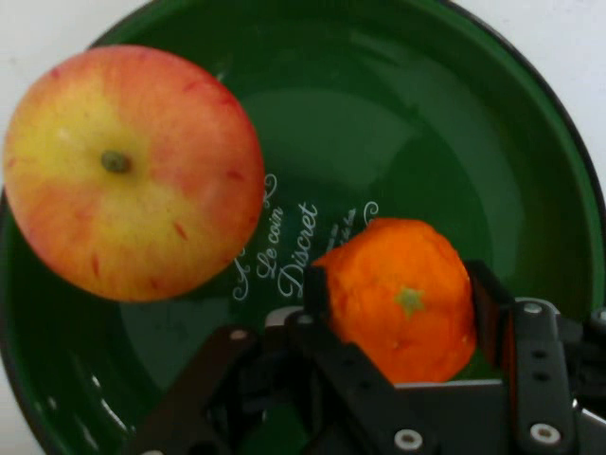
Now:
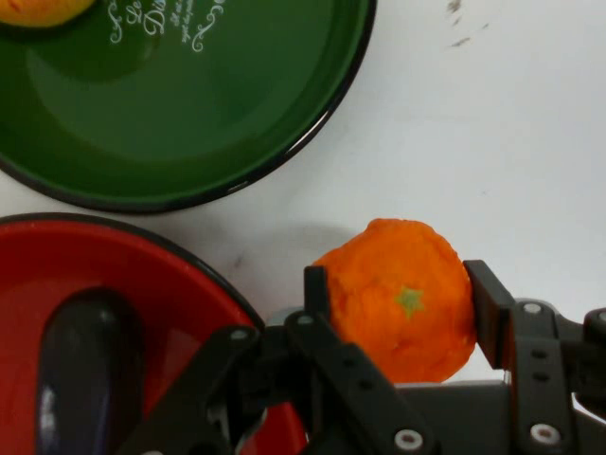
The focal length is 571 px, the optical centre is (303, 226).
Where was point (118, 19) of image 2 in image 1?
[246, 269]
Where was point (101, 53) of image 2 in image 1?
[220, 312]
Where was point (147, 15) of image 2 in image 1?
[283, 270]
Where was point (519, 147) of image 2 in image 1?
out of view
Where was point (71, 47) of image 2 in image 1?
[182, 299]
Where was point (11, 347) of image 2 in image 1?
out of view
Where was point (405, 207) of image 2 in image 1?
out of view
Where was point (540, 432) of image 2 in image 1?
on the gripper
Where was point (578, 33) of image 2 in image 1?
out of view
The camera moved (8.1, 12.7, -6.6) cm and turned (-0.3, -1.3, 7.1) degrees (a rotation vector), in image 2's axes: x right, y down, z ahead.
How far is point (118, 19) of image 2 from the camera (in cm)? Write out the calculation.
Same point in image 1: (246, 269)
Lens distortion: small
Without the rotation = (246, 269) rotated by (0.3, 1.3, -7.1) degrees = (265, 272)
Disparity in y = 272 - 19 = 253 px
Pixels from centre = 272 - 226 = 46 px
Depth = (focal length * move down - pixels from centre * move ahead) / disparity = (571 * 12.7 - 46 * (-6.6)) / 253 = (7251.7 - (-303.6)) / 253 = 7555.3 / 253 = 29.9 cm
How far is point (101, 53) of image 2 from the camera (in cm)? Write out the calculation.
Same point in image 1: (220, 312)
Lens distortion: small
Without the rotation = (220, 312) rotated by (0.3, 1.3, -7.1) degrees = (244, 317)
Disparity in y = 317 - 53 = 264 px
Pixels from centre = 317 - 226 = 91 px
Depth = (focal length * move down - pixels from centre * move ahead) / disparity = (571 * 12.7 - 91 * (-6.6)) / 264 = (7251.7 - (-600.6)) / 264 = 7852.3 / 264 = 29.7 cm
